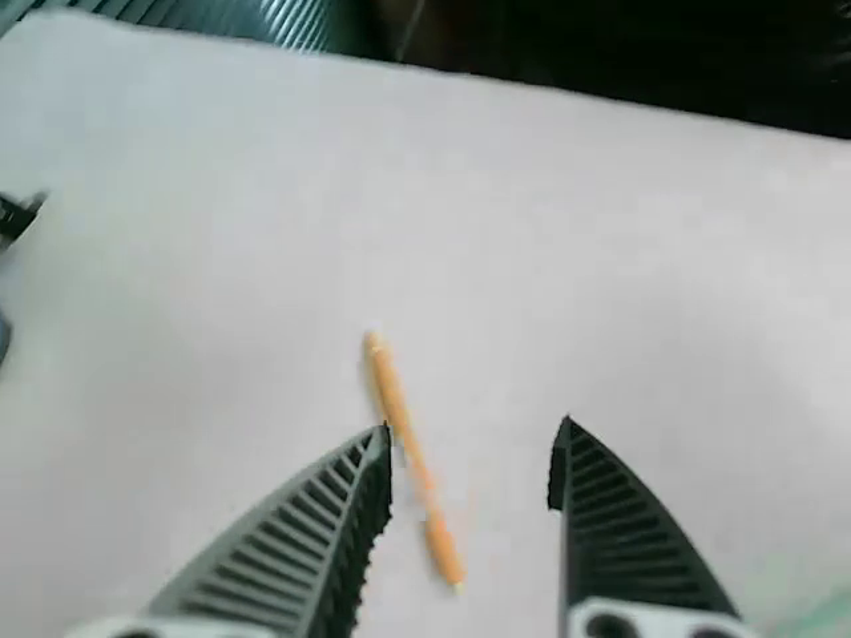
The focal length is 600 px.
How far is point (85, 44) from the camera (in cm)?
49.6
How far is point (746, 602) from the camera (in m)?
0.280
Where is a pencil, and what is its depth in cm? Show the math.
Location: (442, 544)
Opposite edges: (369, 332), (457, 590)
Apparent size = √((457 − 369)² + (590 − 332)²) = 273 px
Real size ≈ 14.6 cm
Depth = focal length × real size ÷ apparent size = 600 × 14.6 ÷ 273 = 32.1 cm
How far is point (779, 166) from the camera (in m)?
0.395
